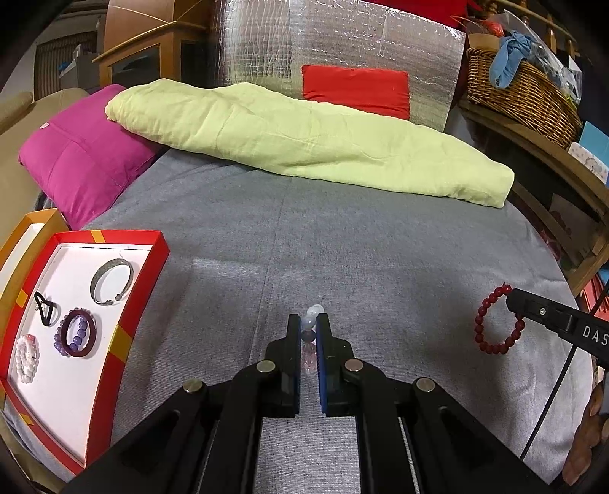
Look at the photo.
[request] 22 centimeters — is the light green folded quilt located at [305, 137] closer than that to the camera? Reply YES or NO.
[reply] NO
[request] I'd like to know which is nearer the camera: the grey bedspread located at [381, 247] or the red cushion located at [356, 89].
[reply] the grey bedspread
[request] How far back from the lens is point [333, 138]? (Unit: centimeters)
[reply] That's 35.9 centimeters.
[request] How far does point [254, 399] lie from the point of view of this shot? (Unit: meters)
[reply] Looks like 0.063 meters.
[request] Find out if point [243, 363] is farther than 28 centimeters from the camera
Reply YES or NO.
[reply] NO
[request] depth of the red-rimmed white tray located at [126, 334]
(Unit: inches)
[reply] Roughly 6.0 inches.
